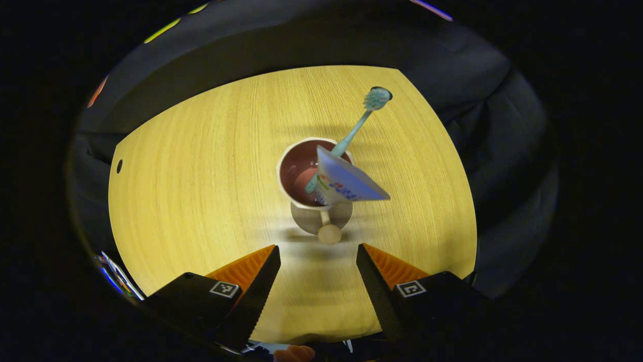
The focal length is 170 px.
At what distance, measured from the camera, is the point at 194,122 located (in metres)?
0.29

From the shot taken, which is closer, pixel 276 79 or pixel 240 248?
pixel 240 248

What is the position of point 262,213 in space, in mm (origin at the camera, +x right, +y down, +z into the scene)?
(-100, 63, 262)

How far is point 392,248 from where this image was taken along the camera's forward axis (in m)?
0.26

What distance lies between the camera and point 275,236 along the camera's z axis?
10.07 inches

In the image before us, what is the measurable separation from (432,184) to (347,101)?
25.8 centimetres

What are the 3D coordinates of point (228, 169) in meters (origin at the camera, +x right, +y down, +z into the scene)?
(-0.172, -0.024, 0.269)

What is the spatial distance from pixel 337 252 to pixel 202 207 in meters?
0.27

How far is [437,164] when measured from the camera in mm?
280

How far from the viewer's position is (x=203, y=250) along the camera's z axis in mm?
237

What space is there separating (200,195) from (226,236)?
0.354 feet

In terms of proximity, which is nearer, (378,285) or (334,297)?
(378,285)

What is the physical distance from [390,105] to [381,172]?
0.578 ft

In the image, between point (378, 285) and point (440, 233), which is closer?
point (378, 285)

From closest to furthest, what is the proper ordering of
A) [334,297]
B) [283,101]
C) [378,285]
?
[378,285], [334,297], [283,101]

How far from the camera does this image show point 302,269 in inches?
9.63

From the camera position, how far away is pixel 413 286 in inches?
2.47

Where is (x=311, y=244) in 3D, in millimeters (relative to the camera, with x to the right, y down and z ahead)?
(-17, 120, 256)

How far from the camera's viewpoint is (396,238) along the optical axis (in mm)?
258

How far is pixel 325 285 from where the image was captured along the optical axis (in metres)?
0.24

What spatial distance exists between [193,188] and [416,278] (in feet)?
1.25

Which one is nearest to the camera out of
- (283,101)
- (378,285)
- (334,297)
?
(378,285)

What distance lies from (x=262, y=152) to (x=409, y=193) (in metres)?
0.28
